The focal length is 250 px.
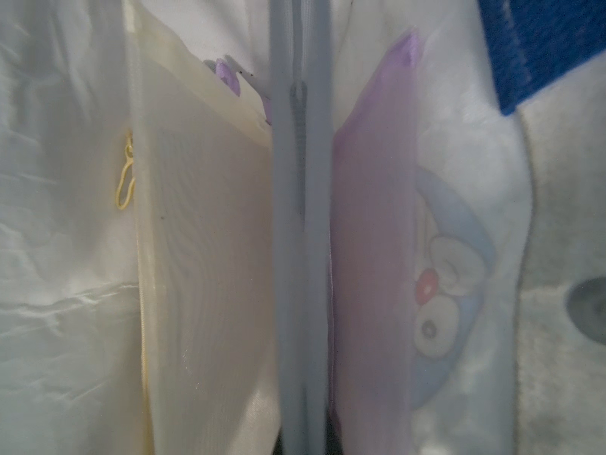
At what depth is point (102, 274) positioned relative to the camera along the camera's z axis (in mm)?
149

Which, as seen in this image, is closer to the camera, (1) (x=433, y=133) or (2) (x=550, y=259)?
(2) (x=550, y=259)

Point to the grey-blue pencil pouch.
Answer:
(301,276)

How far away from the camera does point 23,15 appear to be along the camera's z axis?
90mm

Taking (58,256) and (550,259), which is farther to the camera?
(58,256)

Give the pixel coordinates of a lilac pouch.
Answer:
(372, 255)

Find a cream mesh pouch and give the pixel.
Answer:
[206, 255]

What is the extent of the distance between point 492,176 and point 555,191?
1.4cm

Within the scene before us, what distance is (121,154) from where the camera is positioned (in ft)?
0.479

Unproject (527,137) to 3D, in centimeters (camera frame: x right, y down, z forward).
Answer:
(5.7, -2.1, 6.4)

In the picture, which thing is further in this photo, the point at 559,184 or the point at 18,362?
the point at 18,362

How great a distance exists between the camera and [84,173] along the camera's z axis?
0.420 feet

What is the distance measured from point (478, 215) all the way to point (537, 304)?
2.6cm

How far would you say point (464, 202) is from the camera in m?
0.078

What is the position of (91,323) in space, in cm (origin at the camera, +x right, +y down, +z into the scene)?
(-11.5, 4.9, 13.9)

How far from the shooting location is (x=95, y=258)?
0.143 meters

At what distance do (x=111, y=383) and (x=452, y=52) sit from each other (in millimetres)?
205

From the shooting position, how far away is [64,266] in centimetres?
12.5

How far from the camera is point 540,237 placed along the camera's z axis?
6.4 cm

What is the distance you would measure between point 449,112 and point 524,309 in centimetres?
5.7
